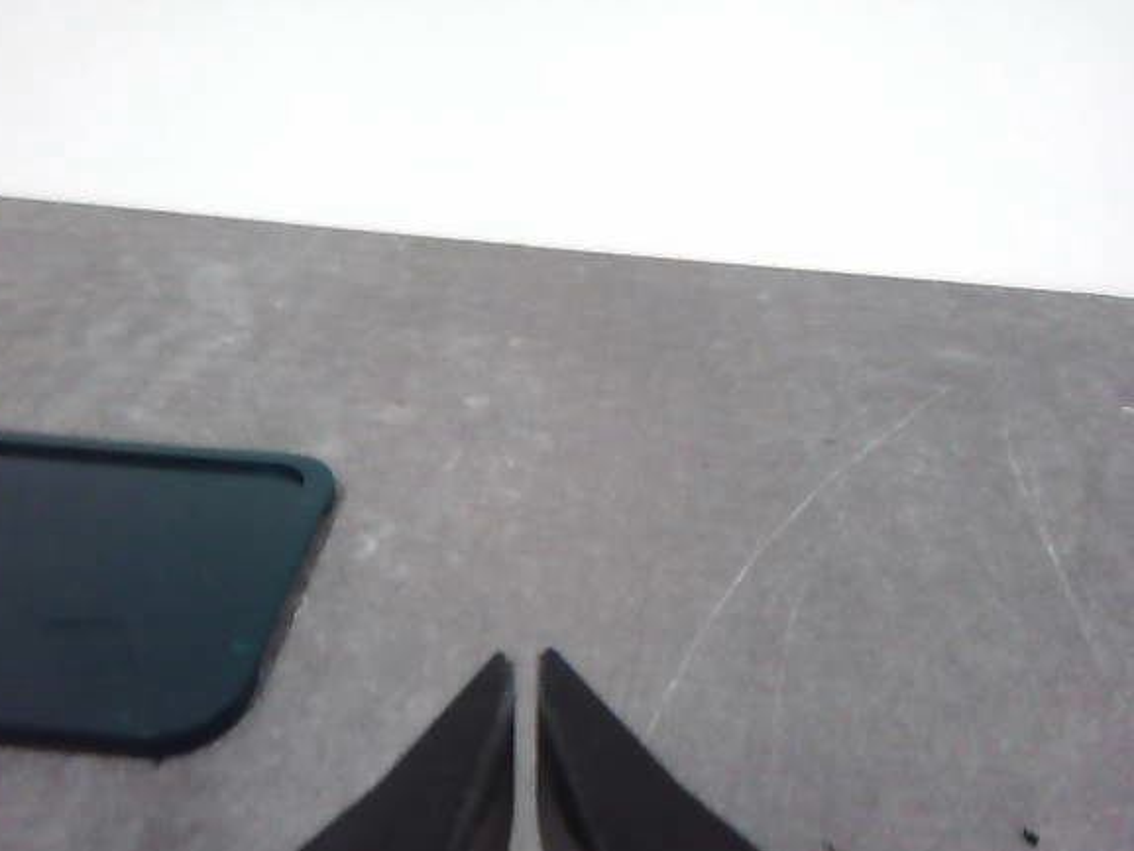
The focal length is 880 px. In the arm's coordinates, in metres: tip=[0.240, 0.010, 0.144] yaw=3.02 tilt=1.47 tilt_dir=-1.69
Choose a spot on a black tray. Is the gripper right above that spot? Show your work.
Black tray: pixel (71, 588)
Where the gripper would land: below the image
Offset right in the image ~ -0.159 m
Offset up in the image ~ 0.167 m
Image right, in the arm's axes = (cos(yaw), sin(yaw)) = (cos(3.02), sin(3.02)) = (-0.993, 0.121)
Image up, in the arm's axes = (-sin(yaw), cos(yaw)) = (-0.121, -0.993)
Move = offset right * image right + offset up * image up = -0.159 * (-0.993, 0.121) + 0.167 * (-0.121, -0.993) = (0.138, -0.185) m
New position = tip + move = (0.240, 0.010) + (0.138, -0.185) = (0.378, -0.175) m
Distance to move = sqrt(0.138**2 + (-0.185)**2) = 0.231 m
Lined up (within 0.02 m)? 0.231 >= 0.02, so no
